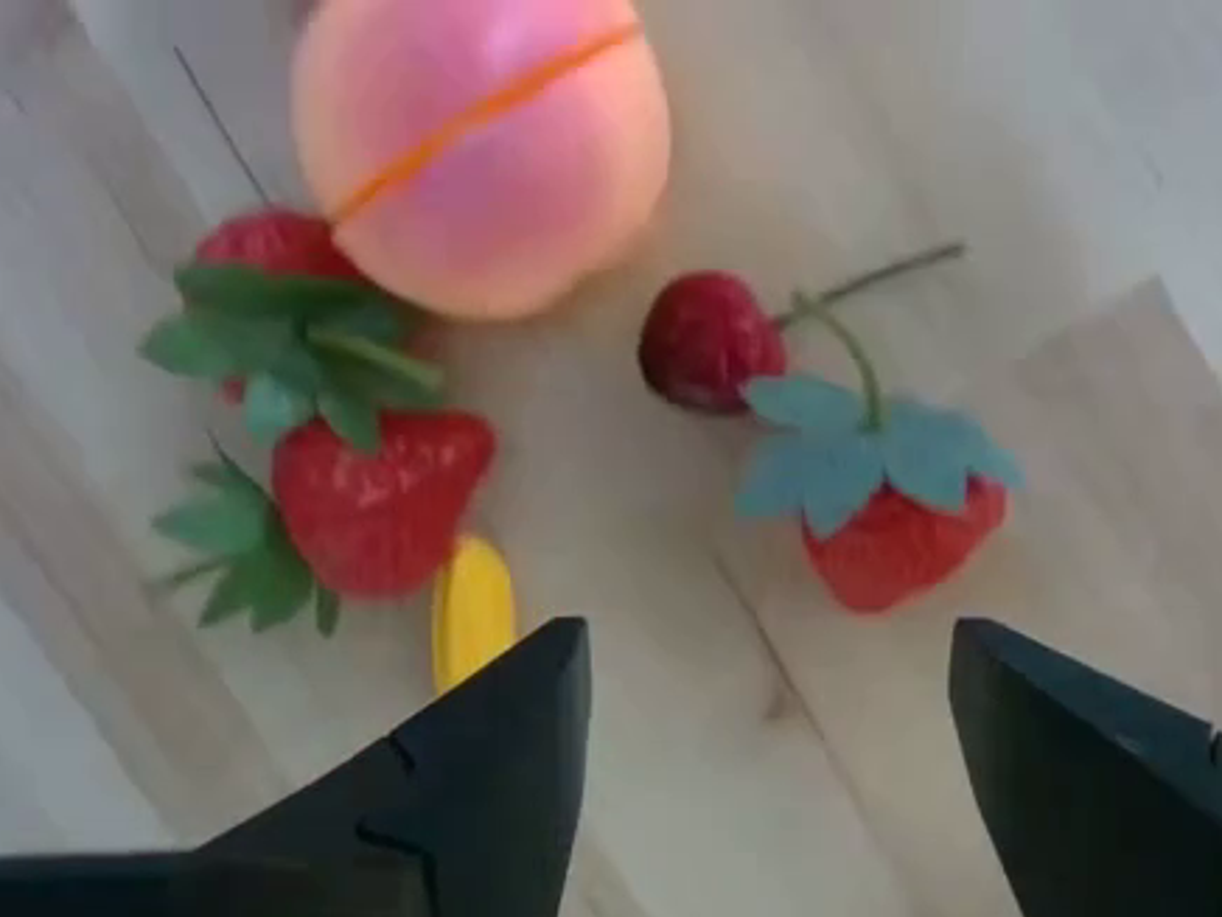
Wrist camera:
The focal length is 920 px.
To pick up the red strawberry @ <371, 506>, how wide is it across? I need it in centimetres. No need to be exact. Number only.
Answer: 3
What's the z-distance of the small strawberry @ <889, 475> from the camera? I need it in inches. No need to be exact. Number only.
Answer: 6
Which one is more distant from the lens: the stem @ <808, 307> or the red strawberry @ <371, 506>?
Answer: stem
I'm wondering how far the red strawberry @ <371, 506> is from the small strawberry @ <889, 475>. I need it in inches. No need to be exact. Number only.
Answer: 3
